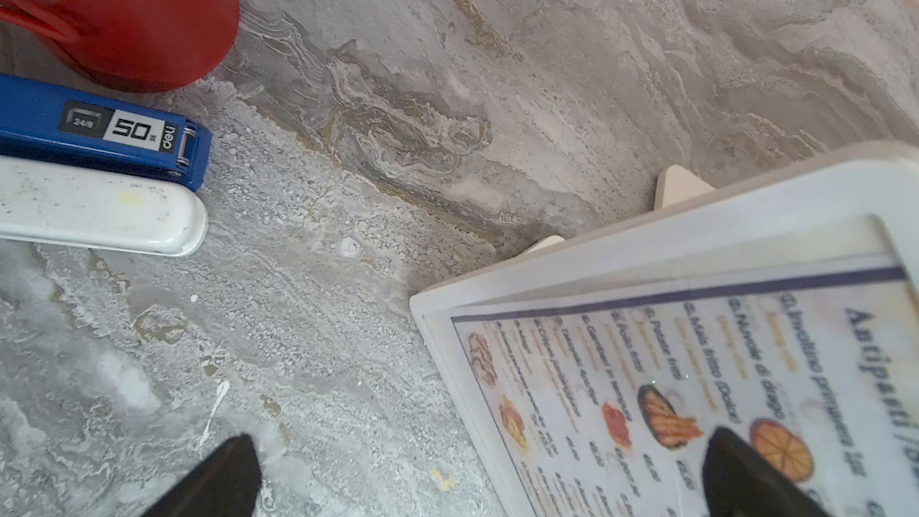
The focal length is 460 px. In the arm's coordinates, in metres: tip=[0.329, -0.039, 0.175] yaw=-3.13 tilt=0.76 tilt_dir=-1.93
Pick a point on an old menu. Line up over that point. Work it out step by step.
Old menu: pixel (795, 359)
Spot straight below the gripper: (380, 360)
Offset right in the picture ~ 0.084 m
Offset up in the picture ~ 0.015 m
Picture right, in the arm's axes = (cos(yaw), sin(yaw)) = (cos(-3.13), sin(-3.13)) = (-1.000, -0.012)
Picture up, in the arm's axes = (-sin(yaw), cos(yaw)) = (0.012, -1.000)
Move = offset right * picture right + offset up * picture up = 0.084 * (-1.000, -0.012) + 0.015 * (0.012, -1.000) = (-0.084, -0.016) m
Goal = tip + move = (0.329, -0.039) + (-0.084, -0.016) = (0.245, -0.055) m
Distance to move = sqrt((-0.084)**2 + (-0.016)**2) = 0.086 m
Lined up to begin with (within 0.02 m)? 0.086 >= 0.02, so no
